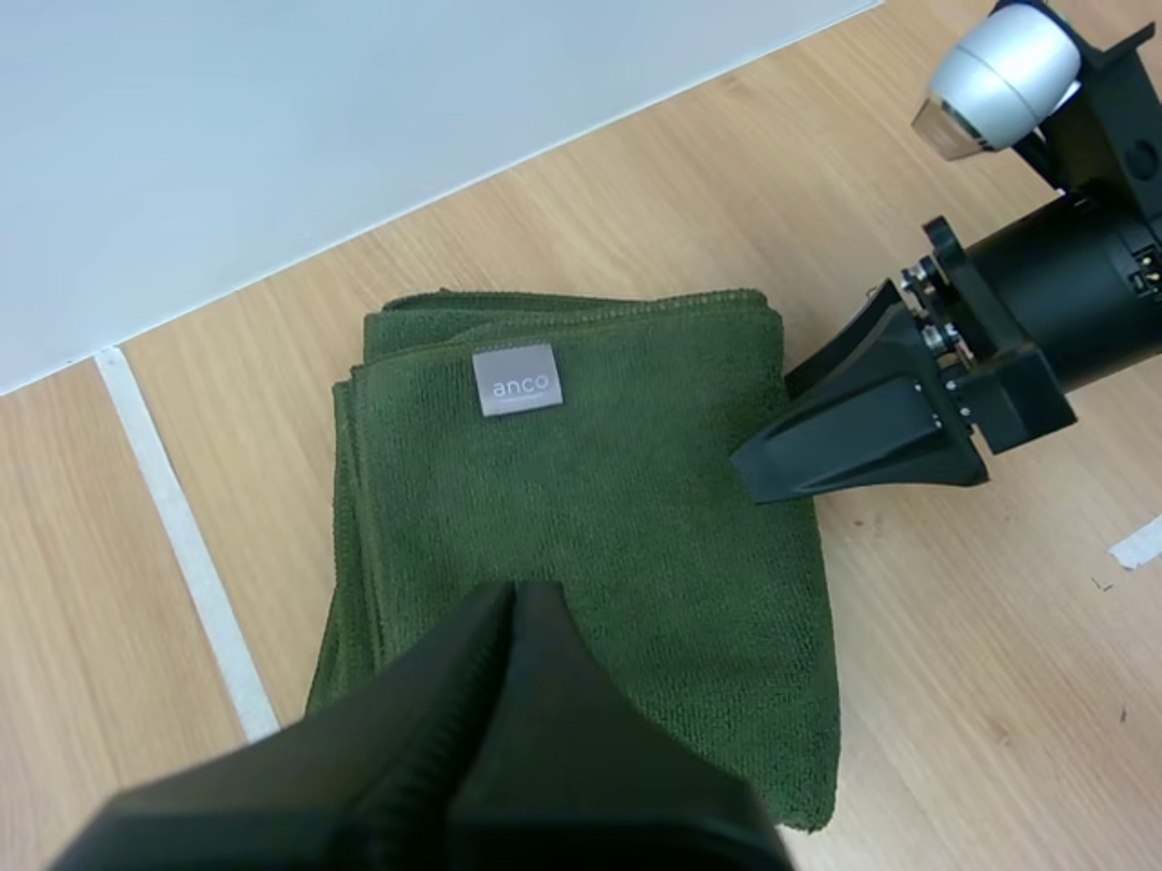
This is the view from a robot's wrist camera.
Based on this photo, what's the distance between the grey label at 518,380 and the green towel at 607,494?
2 inches
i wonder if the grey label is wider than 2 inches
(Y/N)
N
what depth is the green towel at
11 inches
